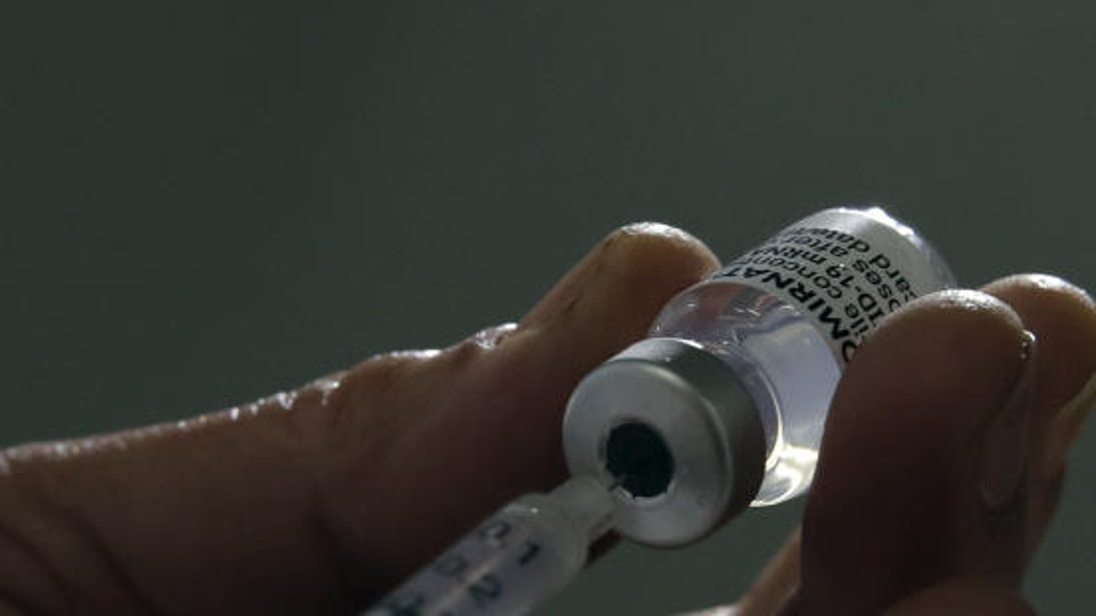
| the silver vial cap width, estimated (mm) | 14 |
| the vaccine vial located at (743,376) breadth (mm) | 15 |
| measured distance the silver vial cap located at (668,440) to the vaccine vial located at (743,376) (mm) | 8 |
